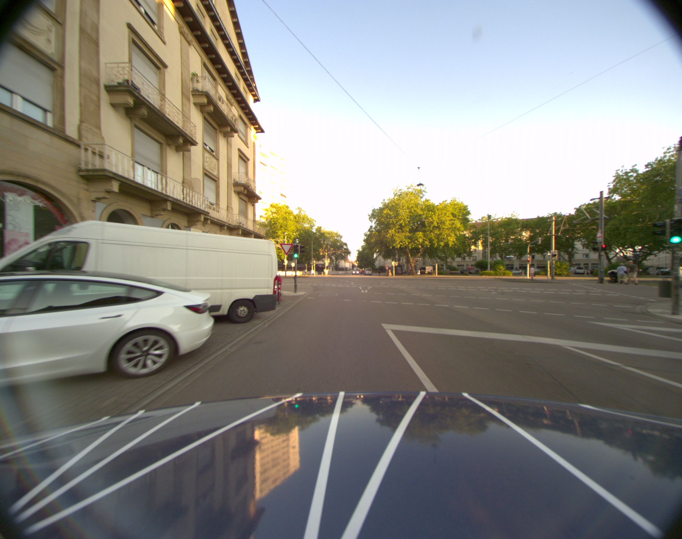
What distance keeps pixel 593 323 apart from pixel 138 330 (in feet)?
37.5

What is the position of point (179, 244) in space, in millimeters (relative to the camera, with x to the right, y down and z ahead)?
(-3797, -648, 5573)

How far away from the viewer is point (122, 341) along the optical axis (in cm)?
313

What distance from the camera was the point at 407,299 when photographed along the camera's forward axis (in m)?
12.5

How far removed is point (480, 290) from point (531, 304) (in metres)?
6.02

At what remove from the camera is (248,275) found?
652cm

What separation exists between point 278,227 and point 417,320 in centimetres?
6501

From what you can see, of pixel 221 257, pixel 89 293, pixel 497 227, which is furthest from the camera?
pixel 497 227

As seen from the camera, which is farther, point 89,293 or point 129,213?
point 129,213

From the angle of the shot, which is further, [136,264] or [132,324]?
[136,264]

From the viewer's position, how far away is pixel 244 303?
6.51m

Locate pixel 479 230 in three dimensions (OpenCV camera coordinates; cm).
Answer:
(3970, -1205, 6956)

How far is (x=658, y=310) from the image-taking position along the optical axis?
9706 millimetres

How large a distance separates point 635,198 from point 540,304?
60195mm

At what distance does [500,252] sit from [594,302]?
230 feet

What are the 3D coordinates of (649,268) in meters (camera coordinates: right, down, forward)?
(62.97, -0.66, 49.07)

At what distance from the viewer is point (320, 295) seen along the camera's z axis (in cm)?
1469

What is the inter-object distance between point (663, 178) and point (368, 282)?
45.7 metres

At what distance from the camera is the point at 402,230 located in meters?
57.9

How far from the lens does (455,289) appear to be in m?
17.7

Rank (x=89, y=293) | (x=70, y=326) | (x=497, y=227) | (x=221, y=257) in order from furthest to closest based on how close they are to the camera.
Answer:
(x=497, y=227), (x=221, y=257), (x=89, y=293), (x=70, y=326)

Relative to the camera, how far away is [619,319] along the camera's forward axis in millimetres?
8046
